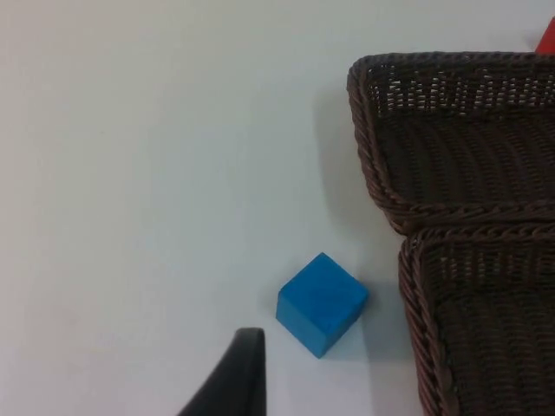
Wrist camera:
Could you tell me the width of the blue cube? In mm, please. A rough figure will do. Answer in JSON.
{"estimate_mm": 66}
